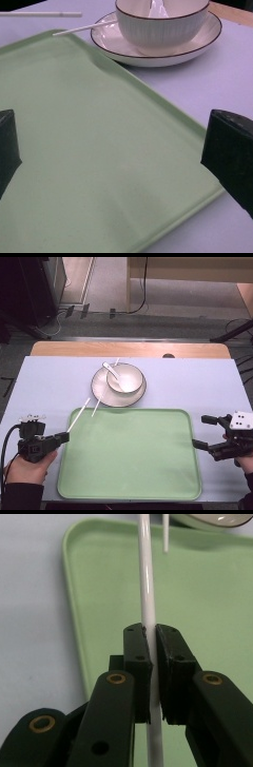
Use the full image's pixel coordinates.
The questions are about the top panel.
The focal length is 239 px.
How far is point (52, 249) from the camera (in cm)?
17.1
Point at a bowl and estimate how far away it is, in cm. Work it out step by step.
Pixel: (162, 25)
Edges: (118, 24), (203, 24)
Size in the image = 203 - 118 = 85 px
Real size ~ 10.6 cm
Depth = focal length * real size / size in the image = 239 * 10.6 / 85 = 29.8 cm
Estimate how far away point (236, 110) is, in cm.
24.8
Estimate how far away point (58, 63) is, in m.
0.358
